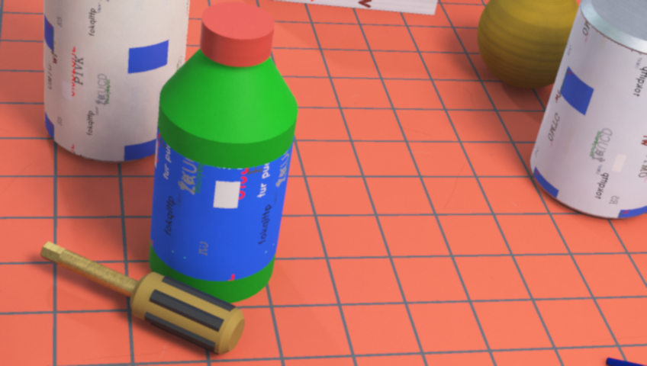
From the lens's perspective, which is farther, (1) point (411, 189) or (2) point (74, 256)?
(1) point (411, 189)

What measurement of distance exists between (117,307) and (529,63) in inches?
11.78

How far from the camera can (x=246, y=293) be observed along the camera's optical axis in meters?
0.52

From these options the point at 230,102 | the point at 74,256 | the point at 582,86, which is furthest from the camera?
the point at 582,86

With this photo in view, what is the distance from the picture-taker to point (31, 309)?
0.50 metres

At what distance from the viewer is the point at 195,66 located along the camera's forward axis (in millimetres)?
464

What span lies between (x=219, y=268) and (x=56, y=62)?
14.1 cm

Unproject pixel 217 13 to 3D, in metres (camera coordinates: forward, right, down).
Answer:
(0.460, -0.044, -0.070)

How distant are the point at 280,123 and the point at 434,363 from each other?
0.13 m

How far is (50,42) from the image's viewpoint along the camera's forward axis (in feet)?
1.81

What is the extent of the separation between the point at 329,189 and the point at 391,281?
2.91 inches

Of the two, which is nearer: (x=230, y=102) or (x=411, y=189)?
(x=230, y=102)

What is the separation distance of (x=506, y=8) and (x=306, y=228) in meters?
0.20

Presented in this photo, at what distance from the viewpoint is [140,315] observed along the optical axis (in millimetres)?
492

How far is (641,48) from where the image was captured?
1.786 ft

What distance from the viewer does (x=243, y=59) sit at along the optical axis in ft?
1.49

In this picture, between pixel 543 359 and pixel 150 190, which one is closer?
pixel 543 359

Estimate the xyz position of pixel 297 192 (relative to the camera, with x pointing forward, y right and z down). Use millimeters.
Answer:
(591, -14, 5)

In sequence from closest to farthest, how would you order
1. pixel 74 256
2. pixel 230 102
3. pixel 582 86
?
1. pixel 230 102
2. pixel 74 256
3. pixel 582 86

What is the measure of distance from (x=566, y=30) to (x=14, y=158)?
12.80 inches

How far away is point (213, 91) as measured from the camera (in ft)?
1.50

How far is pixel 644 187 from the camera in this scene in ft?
1.96

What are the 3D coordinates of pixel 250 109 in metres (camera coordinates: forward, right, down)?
(0.461, -0.030, -0.030)
